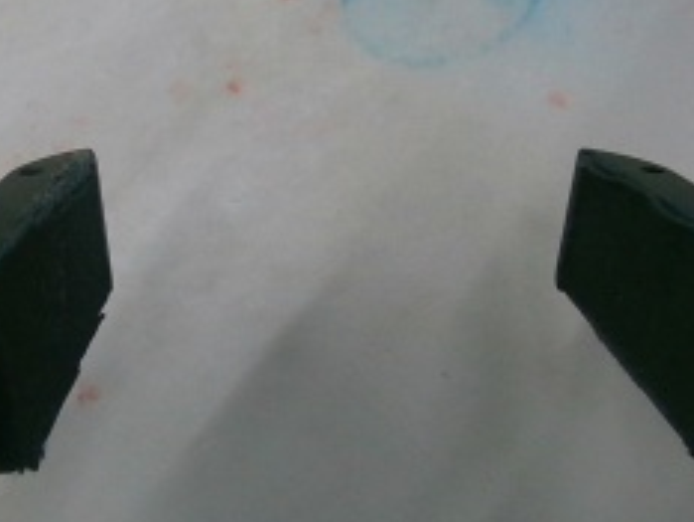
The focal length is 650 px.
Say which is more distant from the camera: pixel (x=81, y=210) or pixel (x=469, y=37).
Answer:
pixel (x=469, y=37)
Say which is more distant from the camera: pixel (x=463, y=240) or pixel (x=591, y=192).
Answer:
pixel (x=463, y=240)
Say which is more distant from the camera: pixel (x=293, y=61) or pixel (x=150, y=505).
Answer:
pixel (x=293, y=61)
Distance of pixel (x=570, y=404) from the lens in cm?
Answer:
~10.7 centimetres
